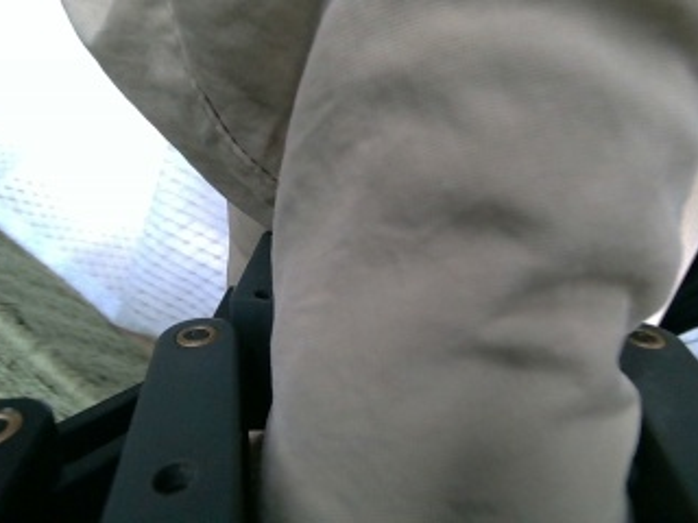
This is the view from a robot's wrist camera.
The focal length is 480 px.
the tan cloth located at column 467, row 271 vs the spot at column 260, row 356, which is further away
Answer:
The spot at column 260, row 356.
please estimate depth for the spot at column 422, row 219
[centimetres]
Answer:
Around 5.7 cm.
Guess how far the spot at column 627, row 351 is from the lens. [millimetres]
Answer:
Around 76 mm.
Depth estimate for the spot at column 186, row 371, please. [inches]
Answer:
Around 2.9 in.
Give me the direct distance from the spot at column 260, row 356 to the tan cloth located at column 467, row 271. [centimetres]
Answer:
Around 4.8 cm.
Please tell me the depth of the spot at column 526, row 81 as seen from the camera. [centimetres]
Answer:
Around 5.4 cm.
